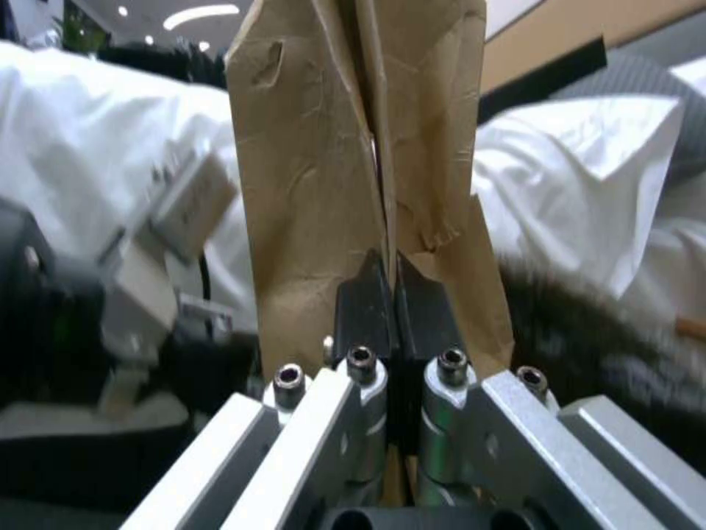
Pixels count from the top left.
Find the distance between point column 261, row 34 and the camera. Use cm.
14.2 centimetres
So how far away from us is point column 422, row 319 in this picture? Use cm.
10.6 centimetres
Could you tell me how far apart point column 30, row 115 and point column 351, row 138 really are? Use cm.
41.2 centimetres
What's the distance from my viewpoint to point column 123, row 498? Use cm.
39.8 centimetres
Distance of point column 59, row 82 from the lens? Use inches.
15.0 inches
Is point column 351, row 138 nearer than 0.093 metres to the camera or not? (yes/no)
no
